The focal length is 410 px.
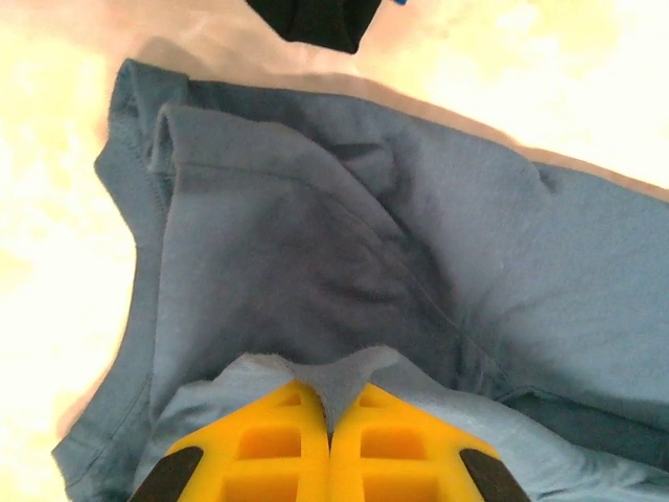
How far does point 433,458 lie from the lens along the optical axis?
2.44 inches

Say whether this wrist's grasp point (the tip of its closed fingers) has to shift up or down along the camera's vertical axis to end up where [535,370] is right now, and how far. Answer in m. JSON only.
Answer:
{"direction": "down", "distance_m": 0.030}

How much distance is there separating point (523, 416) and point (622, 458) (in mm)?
72

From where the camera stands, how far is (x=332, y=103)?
191 millimetres

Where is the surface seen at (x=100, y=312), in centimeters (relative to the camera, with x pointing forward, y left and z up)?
(20.4, 11.4, -2.9)

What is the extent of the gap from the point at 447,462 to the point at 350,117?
0.162 meters

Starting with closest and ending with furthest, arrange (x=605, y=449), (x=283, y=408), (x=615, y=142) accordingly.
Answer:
1. (x=283, y=408)
2. (x=615, y=142)
3. (x=605, y=449)

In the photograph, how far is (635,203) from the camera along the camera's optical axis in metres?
0.214

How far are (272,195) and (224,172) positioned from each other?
0.024m

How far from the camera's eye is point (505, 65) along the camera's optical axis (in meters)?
0.202

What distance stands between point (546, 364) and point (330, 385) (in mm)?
189

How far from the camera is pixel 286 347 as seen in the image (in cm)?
20.6

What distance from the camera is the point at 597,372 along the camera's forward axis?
230 millimetres

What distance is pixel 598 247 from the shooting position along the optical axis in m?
0.218

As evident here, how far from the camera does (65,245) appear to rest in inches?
7.79

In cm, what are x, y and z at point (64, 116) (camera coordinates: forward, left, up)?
(18.9, 12.2, 6.4)

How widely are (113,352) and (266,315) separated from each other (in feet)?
0.268

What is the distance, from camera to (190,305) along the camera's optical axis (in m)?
0.187

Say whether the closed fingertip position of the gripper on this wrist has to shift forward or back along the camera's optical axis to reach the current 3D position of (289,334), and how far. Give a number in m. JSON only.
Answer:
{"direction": "forward", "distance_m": 0.113}

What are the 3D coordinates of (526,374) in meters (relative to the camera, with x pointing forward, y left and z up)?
(0.226, -0.110, -0.067)

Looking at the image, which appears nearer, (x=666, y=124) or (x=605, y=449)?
(x=666, y=124)

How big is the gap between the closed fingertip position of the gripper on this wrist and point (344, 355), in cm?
11.8

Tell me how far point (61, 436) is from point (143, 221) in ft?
0.406

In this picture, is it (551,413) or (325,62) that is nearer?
(325,62)

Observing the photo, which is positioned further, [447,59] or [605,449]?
[605,449]

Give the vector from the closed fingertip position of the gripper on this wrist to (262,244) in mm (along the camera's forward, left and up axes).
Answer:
(100, 31, 39)

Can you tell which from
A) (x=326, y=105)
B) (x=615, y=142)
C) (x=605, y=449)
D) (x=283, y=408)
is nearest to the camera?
(x=283, y=408)
